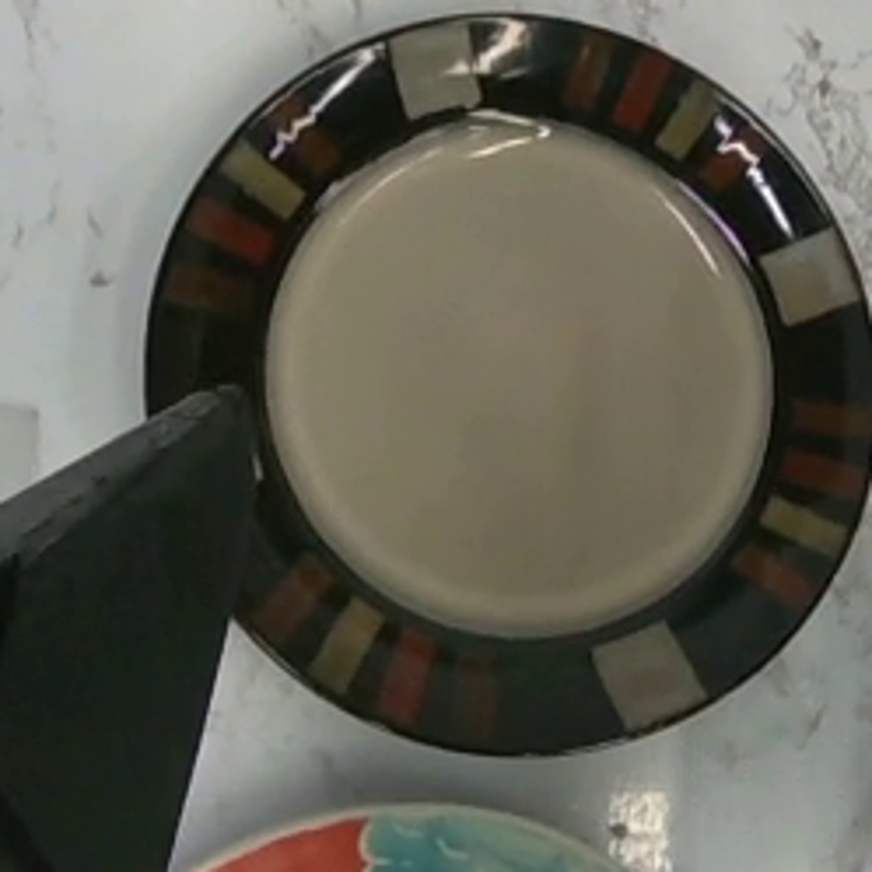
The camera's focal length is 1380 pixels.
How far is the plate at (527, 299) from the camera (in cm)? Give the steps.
Physical size ~ 22.0 cm
Edge pixels: (378, 39), (665, 724)
Size in pixels = sqrt((665 - 378)**2 + (724 - 39)**2) = 743 px
Depth = focal length * physical size / size in pixels = 1380 * 22.0 / 743 = 40.9 cm
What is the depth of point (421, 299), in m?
0.420
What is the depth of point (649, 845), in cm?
40.7
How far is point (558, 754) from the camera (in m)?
0.381
